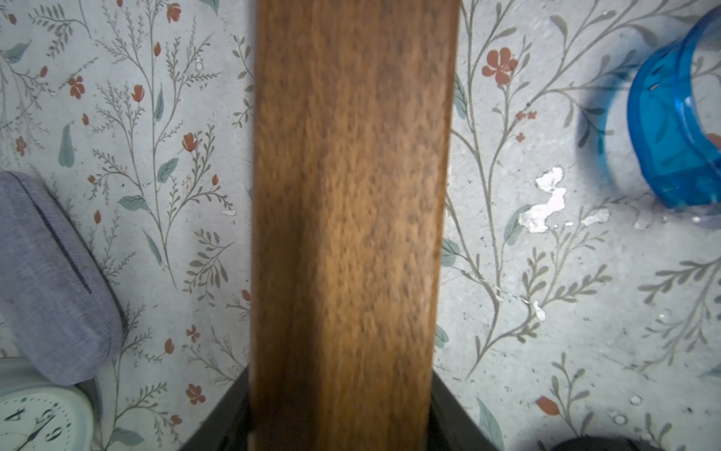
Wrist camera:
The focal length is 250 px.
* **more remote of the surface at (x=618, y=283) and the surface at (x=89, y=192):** The surface at (x=89, y=192).
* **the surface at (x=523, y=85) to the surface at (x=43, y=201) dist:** 0.313 m.
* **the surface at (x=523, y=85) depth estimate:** 0.115 m.
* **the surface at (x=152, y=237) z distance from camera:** 0.178 m.
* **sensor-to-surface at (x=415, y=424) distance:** 0.061 m.
